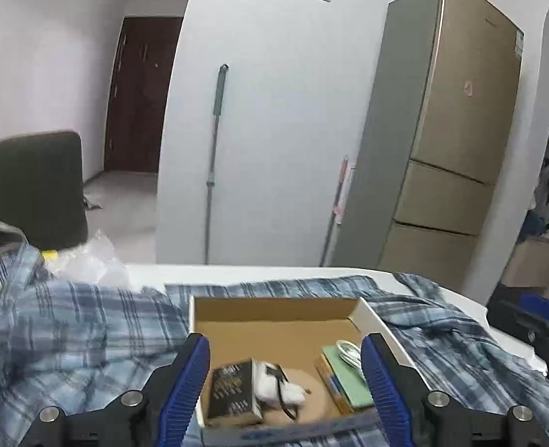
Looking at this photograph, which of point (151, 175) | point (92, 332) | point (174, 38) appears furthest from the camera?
point (151, 175)

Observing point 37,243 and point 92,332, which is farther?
point 37,243

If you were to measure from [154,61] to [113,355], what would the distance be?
13.094ft

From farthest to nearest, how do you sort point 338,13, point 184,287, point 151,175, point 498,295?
point 151,175 > point 498,295 > point 338,13 > point 184,287

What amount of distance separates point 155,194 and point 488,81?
315.2cm

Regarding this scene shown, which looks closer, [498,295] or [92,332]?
[92,332]

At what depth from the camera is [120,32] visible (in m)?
3.03

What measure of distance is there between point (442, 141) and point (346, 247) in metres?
0.72

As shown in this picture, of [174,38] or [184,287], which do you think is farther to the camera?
[174,38]

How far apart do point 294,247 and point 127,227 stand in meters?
1.52

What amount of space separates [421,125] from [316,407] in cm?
103.2

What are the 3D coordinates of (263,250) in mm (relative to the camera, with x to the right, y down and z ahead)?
(-58, 137, 1580)

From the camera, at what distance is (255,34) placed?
1195 mm

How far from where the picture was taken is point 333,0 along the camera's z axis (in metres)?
1.17

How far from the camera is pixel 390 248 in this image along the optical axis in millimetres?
1144

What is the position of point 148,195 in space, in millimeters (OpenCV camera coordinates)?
(-1381, -331, 3130)

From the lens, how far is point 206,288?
0.44m

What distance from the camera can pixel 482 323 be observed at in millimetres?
476

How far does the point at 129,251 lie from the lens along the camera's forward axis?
2.00m

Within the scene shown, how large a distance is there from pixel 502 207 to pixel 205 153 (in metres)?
1.53

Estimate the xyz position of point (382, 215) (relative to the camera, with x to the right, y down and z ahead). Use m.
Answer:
(0.444, -0.038, 1.208)

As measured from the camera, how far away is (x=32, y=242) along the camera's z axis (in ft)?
2.54

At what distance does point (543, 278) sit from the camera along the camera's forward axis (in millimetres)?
1596
